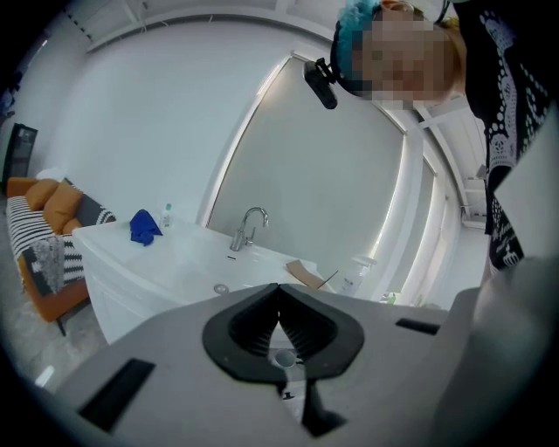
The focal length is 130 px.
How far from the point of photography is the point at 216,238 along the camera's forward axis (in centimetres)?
67.1

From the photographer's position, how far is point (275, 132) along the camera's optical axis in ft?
2.854

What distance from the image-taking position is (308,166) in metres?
0.945

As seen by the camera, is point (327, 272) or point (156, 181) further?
point (327, 272)

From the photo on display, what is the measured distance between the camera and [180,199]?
0.648 m

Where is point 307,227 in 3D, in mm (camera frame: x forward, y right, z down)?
(1004, 226, 55)

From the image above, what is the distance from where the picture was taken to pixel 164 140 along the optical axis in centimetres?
58.7

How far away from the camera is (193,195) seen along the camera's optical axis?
2.168 feet

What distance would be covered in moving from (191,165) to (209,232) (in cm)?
39.8

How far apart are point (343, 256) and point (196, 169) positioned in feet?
4.306

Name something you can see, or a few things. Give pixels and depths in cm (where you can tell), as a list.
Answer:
- blue cloth (144,226)
- faucet (238,238): 65.4 cm
- orange sofa (49,218)
- small bottle (166,215): 54.3 cm

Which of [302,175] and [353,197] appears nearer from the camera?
[302,175]

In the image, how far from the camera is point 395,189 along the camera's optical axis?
116.0 cm

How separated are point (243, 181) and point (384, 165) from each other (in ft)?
4.596

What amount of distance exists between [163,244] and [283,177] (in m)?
0.811

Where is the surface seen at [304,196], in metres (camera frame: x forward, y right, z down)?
(0.969, 0.200, -0.176)

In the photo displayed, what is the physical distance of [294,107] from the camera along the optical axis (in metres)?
0.868

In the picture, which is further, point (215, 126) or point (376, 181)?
point (376, 181)
